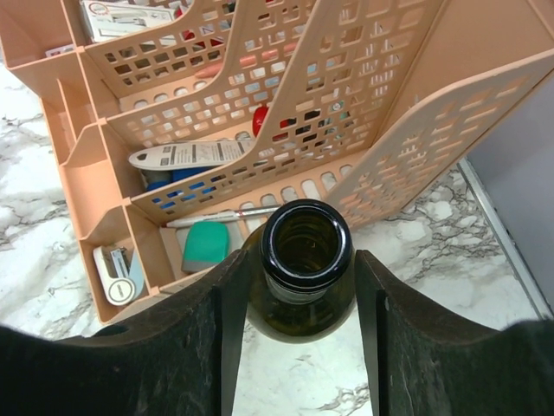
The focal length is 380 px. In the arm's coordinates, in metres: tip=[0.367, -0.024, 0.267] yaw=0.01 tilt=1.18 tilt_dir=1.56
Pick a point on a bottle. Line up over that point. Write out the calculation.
Bottle: at (298, 247)
Spot straight below the gripper: (303, 258)
Offset right in the image ≈ -0.002 m
Offset up in the image ≈ 0.000 m
Image right, in the arm's axes = (cos(yaw), sin(yaw)) = (cos(0.01), sin(0.01)) = (1.000, 0.010)
Image up, in the arm's axes = (-sin(yaw), cos(yaw)) = (-0.010, 1.000)
Move = offset right × image right + offset up × image up = -0.002 × (1.000, 0.010) + 0.000 × (-0.010, 1.000) = (-0.002, 0.000) m
Goal = tip + move = (0.367, -0.024) + (-0.002, 0.000) = (0.365, -0.024) m
Distance to move = √((-0.002)² + 0.000²) = 0.002 m
Lined up already (within 0.02 m)? 0.002 < 0.02, so yes
